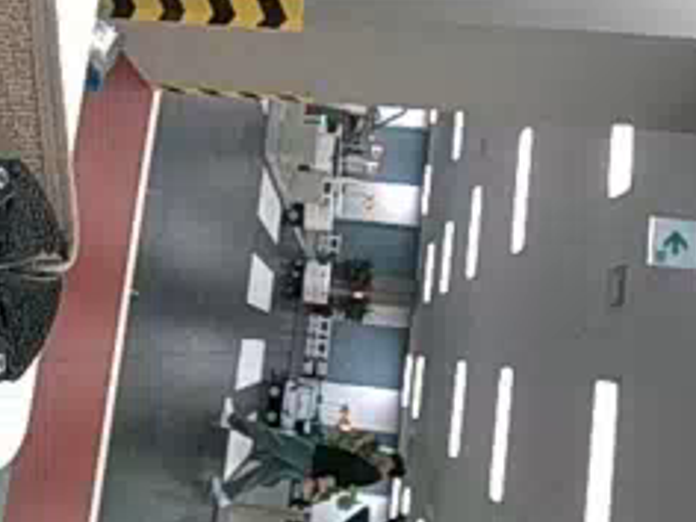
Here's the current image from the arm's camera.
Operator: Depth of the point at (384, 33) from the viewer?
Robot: 2332 mm
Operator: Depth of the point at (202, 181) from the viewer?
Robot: 4397 mm
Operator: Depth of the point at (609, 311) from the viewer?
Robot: 4194 mm
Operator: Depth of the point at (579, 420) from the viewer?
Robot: 4462 mm
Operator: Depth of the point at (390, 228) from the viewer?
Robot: 13718 mm
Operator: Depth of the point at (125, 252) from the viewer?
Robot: 3097 mm
